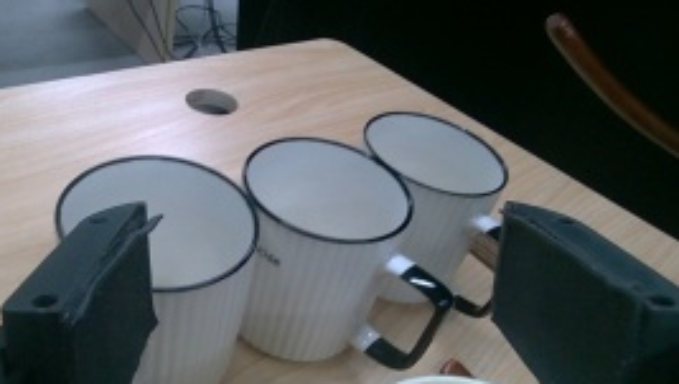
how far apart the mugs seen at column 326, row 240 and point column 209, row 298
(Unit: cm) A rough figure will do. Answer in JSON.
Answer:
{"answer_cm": 6}
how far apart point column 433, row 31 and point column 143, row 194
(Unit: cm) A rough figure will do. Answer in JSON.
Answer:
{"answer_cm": 135}
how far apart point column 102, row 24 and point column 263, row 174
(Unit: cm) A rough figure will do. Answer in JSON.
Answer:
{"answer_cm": 194}
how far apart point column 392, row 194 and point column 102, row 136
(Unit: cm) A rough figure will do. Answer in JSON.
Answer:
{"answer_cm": 26}
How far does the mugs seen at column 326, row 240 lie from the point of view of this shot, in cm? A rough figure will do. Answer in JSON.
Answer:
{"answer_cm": 24}
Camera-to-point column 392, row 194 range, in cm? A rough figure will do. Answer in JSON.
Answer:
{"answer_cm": 30}
